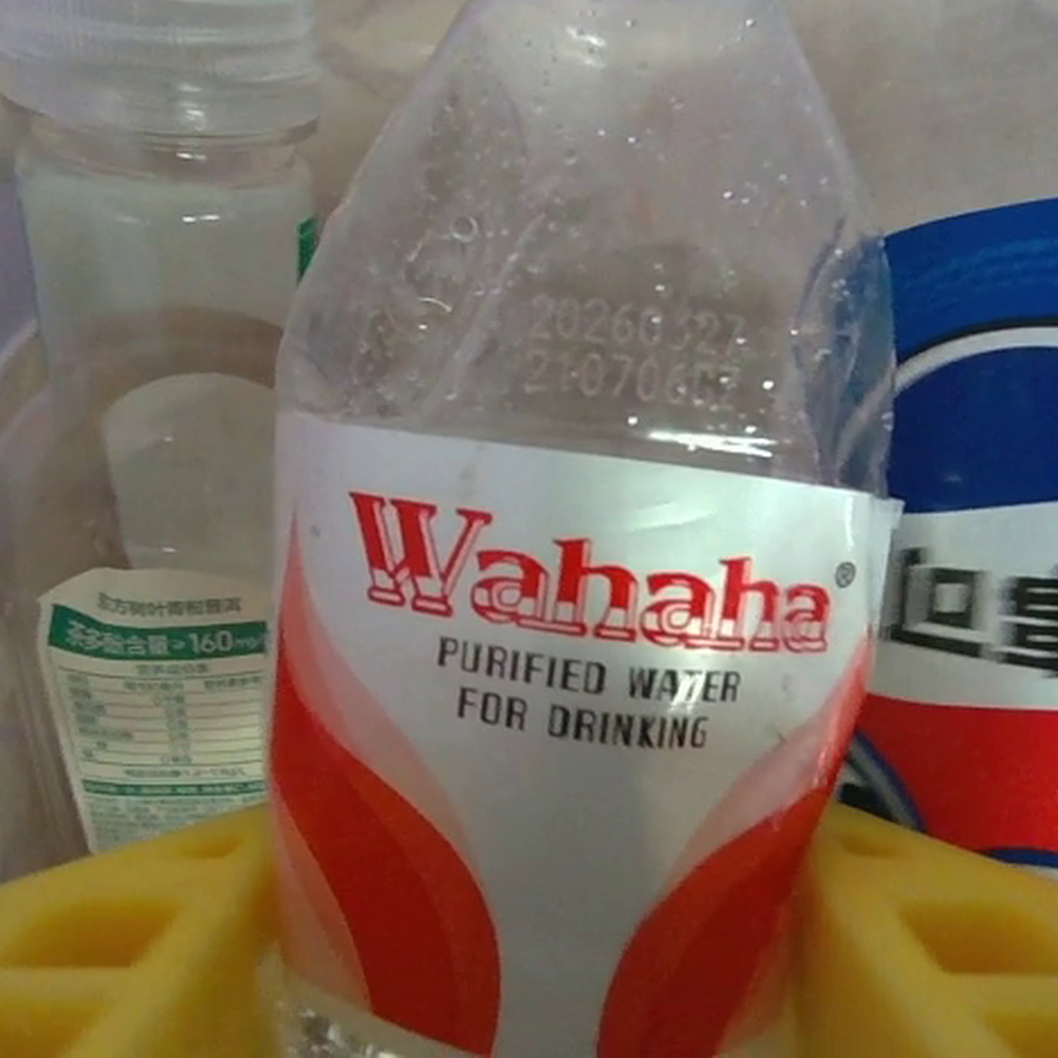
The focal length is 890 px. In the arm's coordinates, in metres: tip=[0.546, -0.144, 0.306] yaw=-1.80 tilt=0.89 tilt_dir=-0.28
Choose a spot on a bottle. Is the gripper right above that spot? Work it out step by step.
Bottle: at (582, 516)
Going straight down, the gripper lands at: (530, 792)
Offset right in the picture: about 0.000 m
Offset up in the picture: about 0.016 m
Picture right, in the arm's axes = (cos(yaw), sin(yaw)) = (cos(-1.80), sin(-1.80)) = (-0.227, -0.974)
Picture up, in the arm's axes = (-sin(yaw), cos(yaw)) = (0.974, -0.227)
Move = offset right * picture right + offset up * picture up = 0.000 * (-0.227, -0.974) + 0.016 * (0.974, -0.227) = (0.016, -0.004) m
Goal = tip + move = (0.546, -0.144) + (0.016, -0.004) = (0.562, -0.148) m
Distance to move = sqrt(0.016^2 + (-0.004)^2) = 0.016 m
Lined up (within 0.02 m)? 0.016 < 0.02, so yes
